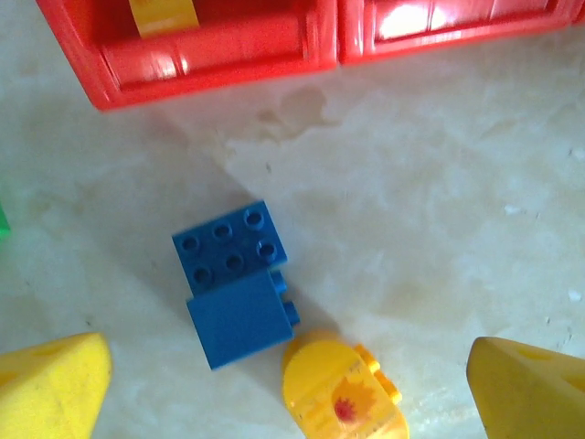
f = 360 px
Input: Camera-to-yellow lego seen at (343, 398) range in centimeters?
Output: 14.7
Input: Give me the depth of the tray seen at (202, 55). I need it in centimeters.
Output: 16.5
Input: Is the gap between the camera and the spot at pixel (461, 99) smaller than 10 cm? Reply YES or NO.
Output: NO
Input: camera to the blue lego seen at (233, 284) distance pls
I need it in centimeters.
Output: 15.7
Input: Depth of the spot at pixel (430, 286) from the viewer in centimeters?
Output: 18.8
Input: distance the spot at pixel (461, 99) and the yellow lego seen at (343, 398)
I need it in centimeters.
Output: 17.1
